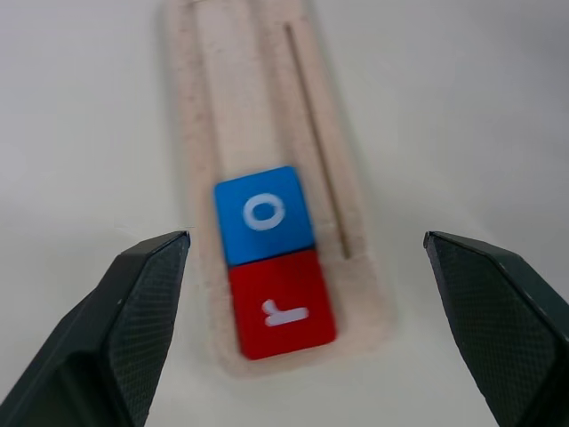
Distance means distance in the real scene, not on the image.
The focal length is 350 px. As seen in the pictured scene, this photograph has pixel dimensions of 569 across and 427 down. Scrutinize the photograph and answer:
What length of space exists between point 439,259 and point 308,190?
0.055 metres

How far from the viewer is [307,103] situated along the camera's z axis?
14.2cm

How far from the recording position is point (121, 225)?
0.463 feet

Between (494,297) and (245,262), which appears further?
(245,262)

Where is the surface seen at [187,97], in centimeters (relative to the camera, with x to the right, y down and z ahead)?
(-4.1, -5.0, 14.8)

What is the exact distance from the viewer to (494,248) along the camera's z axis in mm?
80

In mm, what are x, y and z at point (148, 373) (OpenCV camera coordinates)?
(-28, 32, 71)

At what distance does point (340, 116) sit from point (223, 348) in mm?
100

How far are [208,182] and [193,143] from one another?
1.9cm

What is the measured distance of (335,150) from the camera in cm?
13.8

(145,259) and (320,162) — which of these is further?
(320,162)

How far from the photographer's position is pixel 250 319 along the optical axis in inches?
4.41

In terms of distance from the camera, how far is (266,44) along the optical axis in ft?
0.492

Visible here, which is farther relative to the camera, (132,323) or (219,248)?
(219,248)

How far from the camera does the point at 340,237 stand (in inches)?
5.16

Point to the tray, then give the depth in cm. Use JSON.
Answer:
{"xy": [268, 89], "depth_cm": 14.5}

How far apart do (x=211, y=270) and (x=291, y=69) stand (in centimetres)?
9.0

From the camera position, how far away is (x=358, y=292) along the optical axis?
125 millimetres
